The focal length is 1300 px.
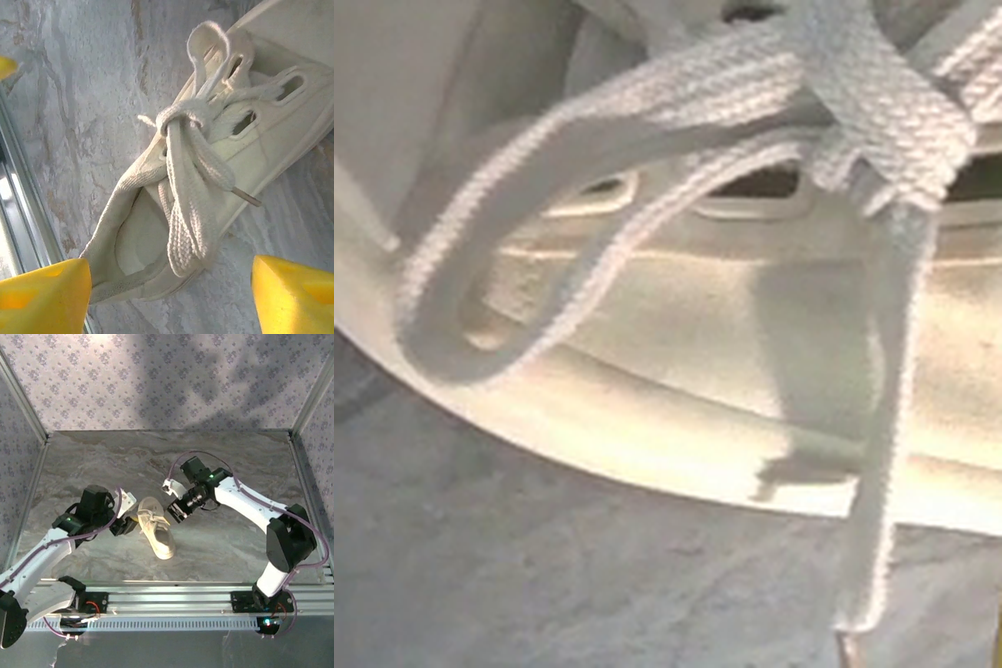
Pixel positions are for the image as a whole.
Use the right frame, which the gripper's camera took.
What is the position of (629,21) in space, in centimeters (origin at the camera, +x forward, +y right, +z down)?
(19.8, -0.6, -4.8)

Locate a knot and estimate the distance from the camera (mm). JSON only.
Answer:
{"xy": [884, 117], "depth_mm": 152}

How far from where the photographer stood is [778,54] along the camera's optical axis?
160mm

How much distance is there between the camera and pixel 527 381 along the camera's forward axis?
0.204m

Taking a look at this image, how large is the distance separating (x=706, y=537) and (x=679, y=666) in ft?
0.073

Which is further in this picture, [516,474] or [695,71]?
[516,474]

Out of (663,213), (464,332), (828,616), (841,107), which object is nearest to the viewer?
(841,107)

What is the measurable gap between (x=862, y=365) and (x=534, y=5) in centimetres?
7.8

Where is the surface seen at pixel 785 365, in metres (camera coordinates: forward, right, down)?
(0.195, 0.017, 0.004)

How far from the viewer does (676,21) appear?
0.626 feet

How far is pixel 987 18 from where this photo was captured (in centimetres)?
14.8

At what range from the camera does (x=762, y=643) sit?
0.233 metres

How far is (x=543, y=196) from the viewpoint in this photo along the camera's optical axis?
19.4 cm

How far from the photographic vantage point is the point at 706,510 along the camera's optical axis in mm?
238

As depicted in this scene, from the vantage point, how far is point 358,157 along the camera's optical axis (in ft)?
0.673

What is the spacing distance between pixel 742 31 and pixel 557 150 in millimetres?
38

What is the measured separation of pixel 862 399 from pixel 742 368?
18 mm

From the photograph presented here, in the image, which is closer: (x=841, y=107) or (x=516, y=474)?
(x=841, y=107)
